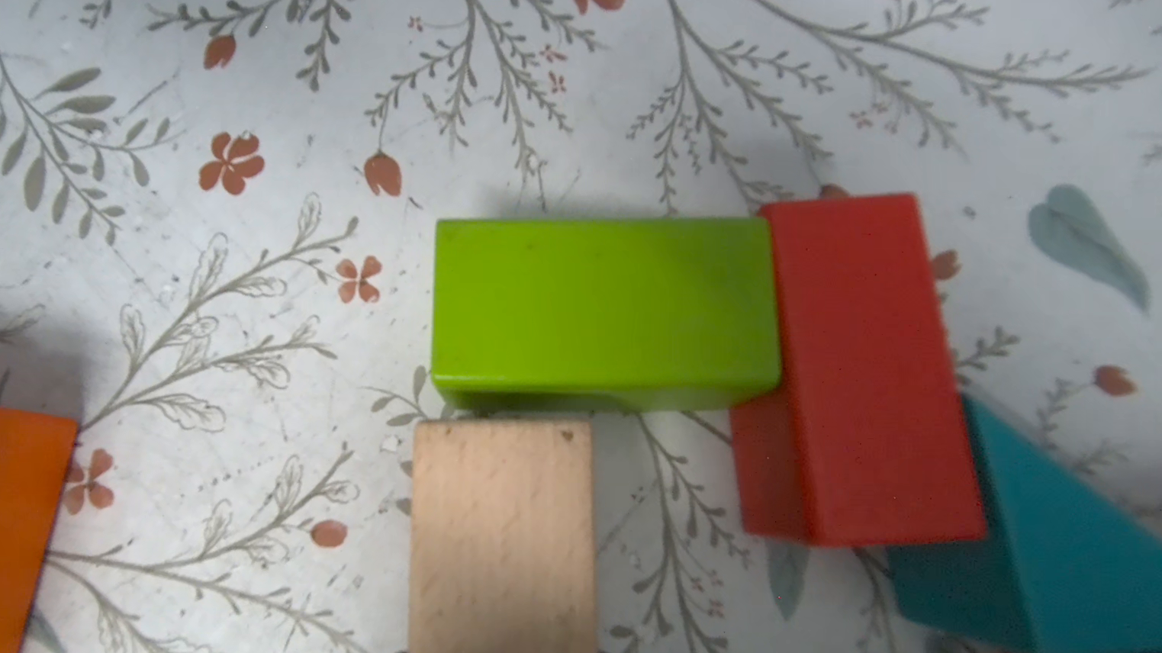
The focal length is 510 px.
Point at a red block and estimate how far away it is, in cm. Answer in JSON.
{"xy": [854, 468], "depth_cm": 8.6}
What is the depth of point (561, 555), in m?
0.08
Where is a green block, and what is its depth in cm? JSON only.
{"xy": [585, 316], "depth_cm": 9.0}
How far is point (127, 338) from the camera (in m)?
0.12
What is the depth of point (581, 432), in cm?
8.7
